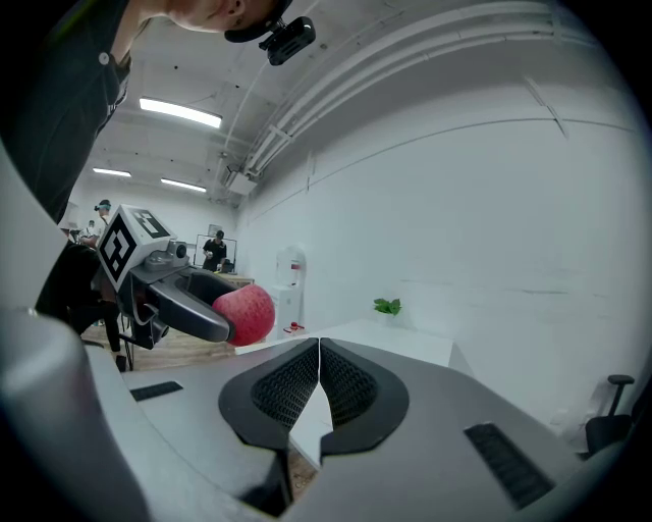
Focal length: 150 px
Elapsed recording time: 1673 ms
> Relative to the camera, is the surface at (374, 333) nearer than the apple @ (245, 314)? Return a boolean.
False
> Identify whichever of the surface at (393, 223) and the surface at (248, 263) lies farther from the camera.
The surface at (248, 263).
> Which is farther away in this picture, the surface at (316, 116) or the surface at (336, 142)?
The surface at (336, 142).
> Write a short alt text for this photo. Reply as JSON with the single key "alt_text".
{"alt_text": "Fisheye view from a gripper in a white room, with another gripper holding a round red fruit on the left."}
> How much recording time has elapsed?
The elapsed recording time is 1673 ms.
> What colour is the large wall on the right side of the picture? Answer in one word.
White
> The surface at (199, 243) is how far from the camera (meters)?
3.77 metres.
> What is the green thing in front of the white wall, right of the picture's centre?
It is a small plant with green leaves.
